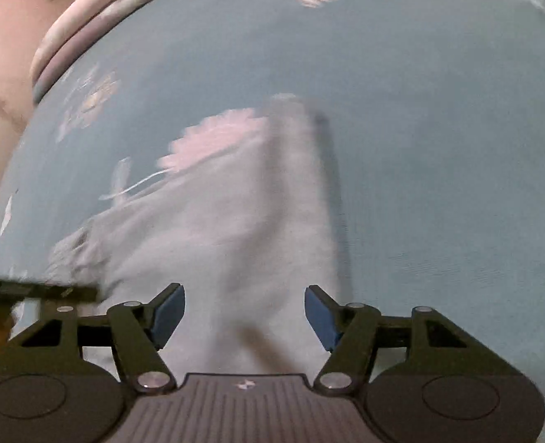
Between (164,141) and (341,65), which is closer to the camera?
(341,65)

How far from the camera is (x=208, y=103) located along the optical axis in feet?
1.155

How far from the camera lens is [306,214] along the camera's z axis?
8.74 inches

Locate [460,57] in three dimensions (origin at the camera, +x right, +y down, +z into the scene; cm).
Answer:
(18.3, -15.3, 22.0)

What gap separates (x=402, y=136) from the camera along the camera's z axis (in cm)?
22.3

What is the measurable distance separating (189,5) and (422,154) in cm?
63.4

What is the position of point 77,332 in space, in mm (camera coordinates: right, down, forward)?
(-53, 31, 67)

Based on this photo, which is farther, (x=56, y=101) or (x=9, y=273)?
(x=56, y=101)

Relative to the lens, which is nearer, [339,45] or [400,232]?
[400,232]

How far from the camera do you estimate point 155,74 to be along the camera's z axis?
0.461 metres

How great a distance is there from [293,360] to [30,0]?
2667 mm

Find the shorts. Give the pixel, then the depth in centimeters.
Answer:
(256, 225), 22.7 centimeters

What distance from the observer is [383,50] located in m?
0.263

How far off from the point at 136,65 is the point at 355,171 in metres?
0.536

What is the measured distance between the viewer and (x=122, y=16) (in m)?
0.789

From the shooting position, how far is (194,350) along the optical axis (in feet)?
0.680

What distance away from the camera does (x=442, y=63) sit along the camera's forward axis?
22.7 centimetres

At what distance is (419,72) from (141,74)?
48.3 centimetres
